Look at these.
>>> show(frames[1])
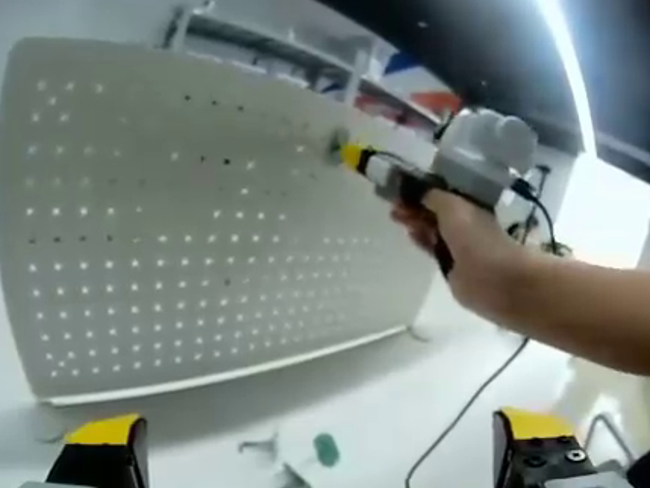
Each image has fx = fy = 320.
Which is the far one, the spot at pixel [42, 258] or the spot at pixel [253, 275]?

The spot at pixel [253, 275]

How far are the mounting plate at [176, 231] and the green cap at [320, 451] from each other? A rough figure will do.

About 291mm

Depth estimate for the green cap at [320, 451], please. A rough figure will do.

About 321mm

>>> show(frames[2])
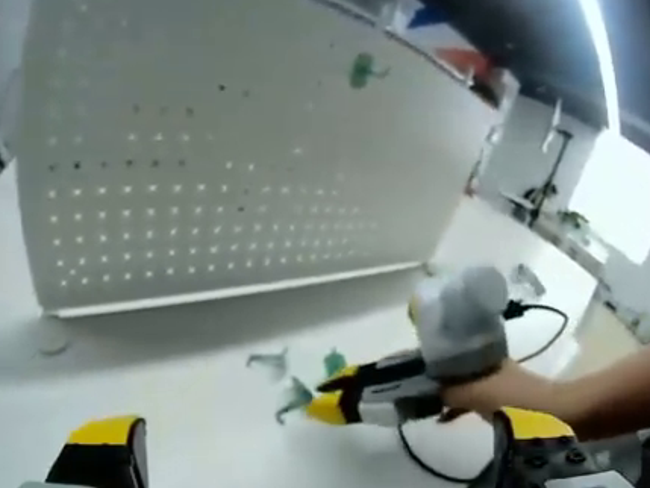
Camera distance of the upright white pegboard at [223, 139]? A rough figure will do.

About 297mm

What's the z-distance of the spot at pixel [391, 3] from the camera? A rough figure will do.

About 2230mm

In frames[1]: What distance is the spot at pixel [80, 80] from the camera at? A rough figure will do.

About 170mm

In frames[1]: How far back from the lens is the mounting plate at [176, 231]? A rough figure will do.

About 280mm

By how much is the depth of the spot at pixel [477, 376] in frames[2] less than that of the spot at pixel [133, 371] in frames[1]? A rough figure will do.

101mm

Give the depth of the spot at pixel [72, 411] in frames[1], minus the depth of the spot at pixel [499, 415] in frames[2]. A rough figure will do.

151mm

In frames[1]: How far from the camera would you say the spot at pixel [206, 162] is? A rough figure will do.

About 273mm

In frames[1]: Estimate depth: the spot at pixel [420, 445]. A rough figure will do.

About 364mm

